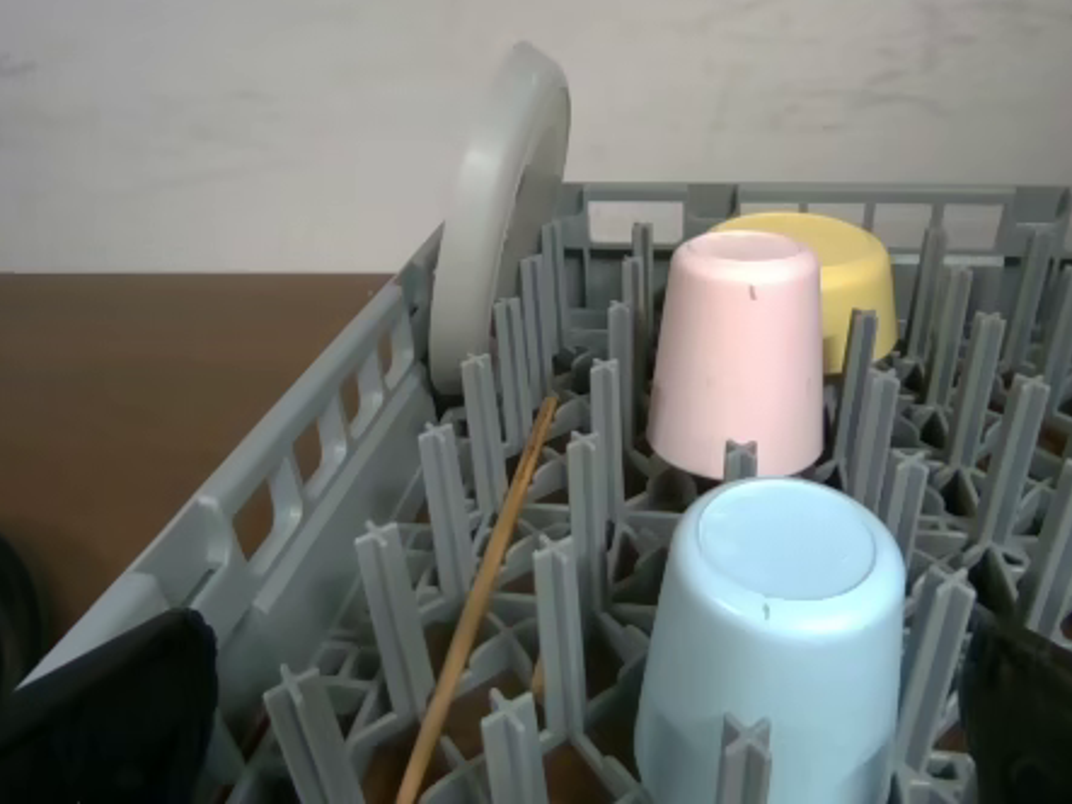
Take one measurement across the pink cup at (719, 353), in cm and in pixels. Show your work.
Physical size ≈ 6.3 cm
Edges: (656, 353), (819, 353)
Apparent size = 819 − 656 = 163 px
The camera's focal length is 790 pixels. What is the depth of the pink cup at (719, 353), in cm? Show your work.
Distance from the camera = focal length × physical size ÷ apparent size = 790 × 6.3 ÷ 163 = 30.5 cm
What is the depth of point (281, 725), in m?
0.188
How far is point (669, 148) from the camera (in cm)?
57.6
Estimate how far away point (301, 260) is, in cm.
65.9
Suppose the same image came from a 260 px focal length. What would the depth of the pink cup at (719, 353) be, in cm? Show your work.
Distance from the camera = focal length × physical size ÷ apparent size = 260 × 6.3 ÷ 163 = 10.0 cm
